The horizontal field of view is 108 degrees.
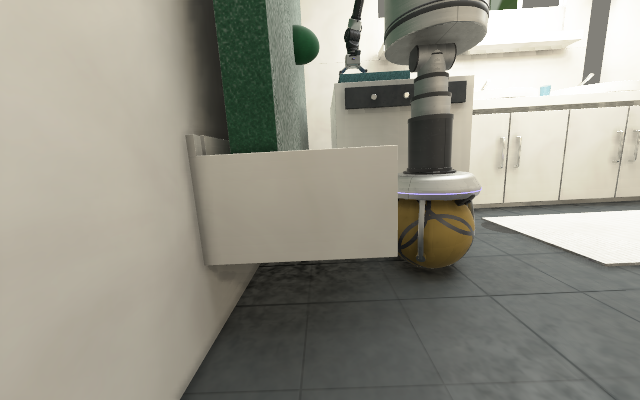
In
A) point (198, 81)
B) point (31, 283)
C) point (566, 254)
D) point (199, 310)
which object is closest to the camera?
point (31, 283)

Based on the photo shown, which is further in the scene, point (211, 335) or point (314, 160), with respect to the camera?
point (211, 335)

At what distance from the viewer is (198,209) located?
58.5cm

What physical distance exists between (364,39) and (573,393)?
9.147ft

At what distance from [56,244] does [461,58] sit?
10.335 ft

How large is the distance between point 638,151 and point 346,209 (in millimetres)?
2661

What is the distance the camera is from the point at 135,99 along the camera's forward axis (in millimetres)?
410

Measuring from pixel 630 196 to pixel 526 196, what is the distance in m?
0.806

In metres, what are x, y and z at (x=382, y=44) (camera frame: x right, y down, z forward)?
(0.599, -1.489, 2.250)

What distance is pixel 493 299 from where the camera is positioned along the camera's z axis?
76.0 cm

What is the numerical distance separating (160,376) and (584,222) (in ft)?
6.996

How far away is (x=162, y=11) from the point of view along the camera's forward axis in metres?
0.494

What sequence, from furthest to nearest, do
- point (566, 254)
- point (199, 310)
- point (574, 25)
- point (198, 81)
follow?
point (574, 25) > point (566, 254) > point (198, 81) > point (199, 310)

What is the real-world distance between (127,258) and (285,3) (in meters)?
1.002

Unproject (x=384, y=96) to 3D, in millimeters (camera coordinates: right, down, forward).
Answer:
(322, -516, 1172)

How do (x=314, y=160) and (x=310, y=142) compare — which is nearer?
(x=314, y=160)

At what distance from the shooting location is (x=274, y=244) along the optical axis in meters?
0.598

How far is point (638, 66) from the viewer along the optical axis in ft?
7.002

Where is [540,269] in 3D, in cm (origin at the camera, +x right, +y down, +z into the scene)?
(87.4, 27.6, 93.1)

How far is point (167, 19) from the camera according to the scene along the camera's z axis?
51.0 cm

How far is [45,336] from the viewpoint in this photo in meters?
0.264

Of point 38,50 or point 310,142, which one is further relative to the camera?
point 310,142

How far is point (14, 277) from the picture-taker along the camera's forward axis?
240 mm
